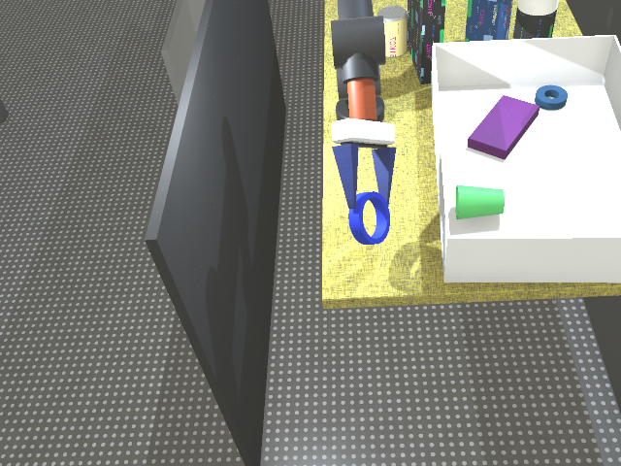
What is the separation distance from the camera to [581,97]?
4.878ft

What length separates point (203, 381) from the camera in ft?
6.689

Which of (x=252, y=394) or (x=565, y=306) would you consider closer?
(x=252, y=394)

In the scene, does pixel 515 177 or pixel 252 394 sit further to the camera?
pixel 252 394

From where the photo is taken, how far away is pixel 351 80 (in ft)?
3.855

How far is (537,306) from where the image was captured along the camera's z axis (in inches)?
82.42

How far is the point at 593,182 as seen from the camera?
1.306m

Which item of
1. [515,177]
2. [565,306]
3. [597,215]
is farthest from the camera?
[565,306]

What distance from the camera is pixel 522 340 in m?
2.016

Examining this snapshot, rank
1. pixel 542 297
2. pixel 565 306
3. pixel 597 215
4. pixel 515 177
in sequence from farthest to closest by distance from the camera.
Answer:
pixel 565 306 > pixel 515 177 > pixel 597 215 > pixel 542 297

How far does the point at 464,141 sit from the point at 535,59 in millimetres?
275

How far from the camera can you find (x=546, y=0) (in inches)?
56.30

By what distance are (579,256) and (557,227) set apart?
147 mm

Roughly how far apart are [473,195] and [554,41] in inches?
19.21

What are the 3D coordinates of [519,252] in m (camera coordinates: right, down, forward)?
(0.357, 0.034, 1.104)

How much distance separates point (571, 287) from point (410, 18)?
2.632ft

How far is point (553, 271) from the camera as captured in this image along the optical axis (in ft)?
3.717

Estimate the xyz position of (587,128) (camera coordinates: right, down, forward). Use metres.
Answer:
(0.605, -0.228, 1.414)

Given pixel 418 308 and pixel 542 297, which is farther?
pixel 418 308

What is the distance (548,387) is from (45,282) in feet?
5.796

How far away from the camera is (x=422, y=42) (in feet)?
4.925

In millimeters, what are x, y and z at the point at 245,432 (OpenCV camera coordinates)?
(-167, 509, 1654)

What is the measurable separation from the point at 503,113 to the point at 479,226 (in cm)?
32.7
